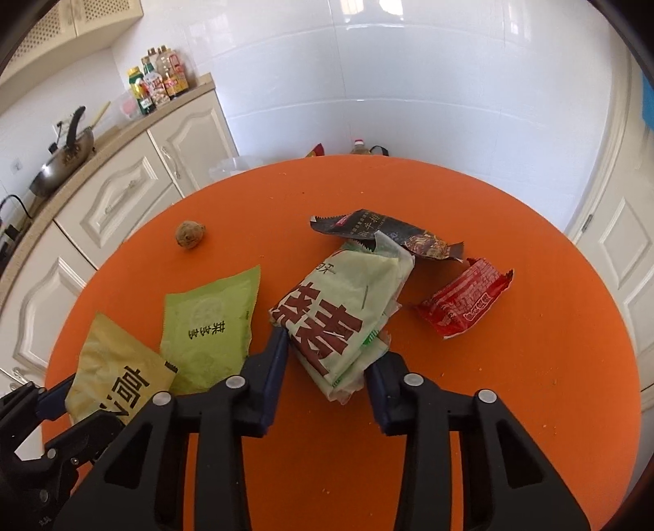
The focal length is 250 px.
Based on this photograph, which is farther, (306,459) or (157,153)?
(157,153)

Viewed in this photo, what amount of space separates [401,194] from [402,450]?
184 mm

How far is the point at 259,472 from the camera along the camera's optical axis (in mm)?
89

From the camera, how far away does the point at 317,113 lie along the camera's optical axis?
2.793 ft

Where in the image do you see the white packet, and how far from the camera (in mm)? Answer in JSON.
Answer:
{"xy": [340, 313], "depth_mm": 105}

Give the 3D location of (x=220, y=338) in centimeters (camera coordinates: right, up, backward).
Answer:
(-5.7, -4.0, -13.0)

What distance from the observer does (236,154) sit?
1.06 meters

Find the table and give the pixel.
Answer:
(531, 409)

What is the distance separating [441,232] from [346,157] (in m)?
0.14

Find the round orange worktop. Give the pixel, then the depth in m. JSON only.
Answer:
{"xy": [470, 387], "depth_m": 0.098}

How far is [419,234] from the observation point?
5.67 inches

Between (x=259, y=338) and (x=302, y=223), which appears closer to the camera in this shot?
(x=259, y=338)

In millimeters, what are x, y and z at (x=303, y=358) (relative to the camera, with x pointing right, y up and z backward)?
(-8, -40, -105)

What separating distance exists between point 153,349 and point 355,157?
0.26 metres

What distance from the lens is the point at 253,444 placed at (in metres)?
0.10

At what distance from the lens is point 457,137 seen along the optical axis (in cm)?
76.9

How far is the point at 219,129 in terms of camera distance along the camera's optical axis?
91.0cm

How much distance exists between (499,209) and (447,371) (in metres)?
0.15

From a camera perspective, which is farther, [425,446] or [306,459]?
[306,459]

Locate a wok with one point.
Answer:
[60, 162]

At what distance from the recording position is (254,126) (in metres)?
0.94
